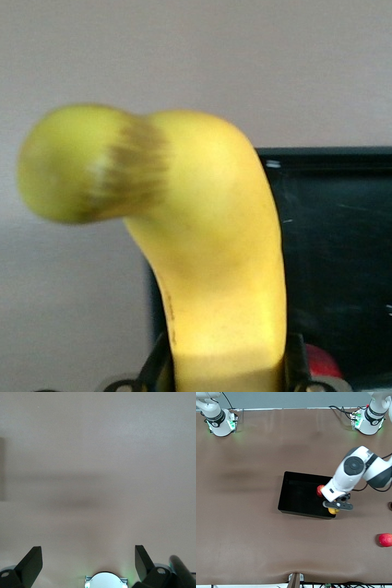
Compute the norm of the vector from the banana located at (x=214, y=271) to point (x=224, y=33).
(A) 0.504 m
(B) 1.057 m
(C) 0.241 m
C
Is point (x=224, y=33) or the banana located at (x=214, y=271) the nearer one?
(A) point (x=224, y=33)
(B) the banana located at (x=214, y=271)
B
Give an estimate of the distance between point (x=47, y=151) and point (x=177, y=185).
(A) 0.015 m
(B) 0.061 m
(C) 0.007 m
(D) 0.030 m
D
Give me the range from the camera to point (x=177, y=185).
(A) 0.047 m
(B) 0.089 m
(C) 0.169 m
B
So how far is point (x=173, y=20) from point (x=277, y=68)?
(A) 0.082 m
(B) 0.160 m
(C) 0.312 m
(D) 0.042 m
A
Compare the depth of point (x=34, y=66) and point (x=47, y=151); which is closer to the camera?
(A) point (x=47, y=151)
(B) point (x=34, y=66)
A
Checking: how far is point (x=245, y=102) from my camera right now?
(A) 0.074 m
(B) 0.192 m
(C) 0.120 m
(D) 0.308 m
D
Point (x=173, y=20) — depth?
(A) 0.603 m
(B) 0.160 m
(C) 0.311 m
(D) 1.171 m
C
